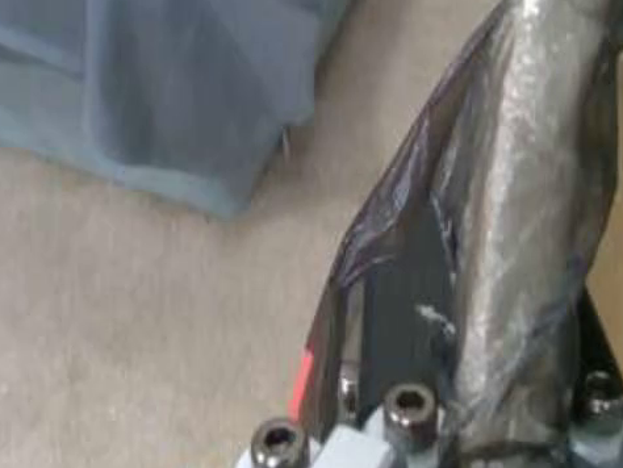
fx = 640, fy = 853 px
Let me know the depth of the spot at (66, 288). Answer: Looks like 64.9 cm.
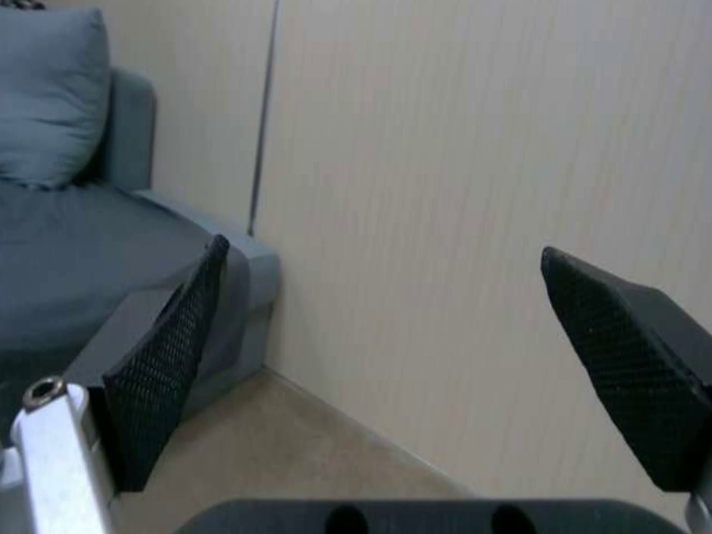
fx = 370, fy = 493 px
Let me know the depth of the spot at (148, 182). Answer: Looks like 122.9 cm.
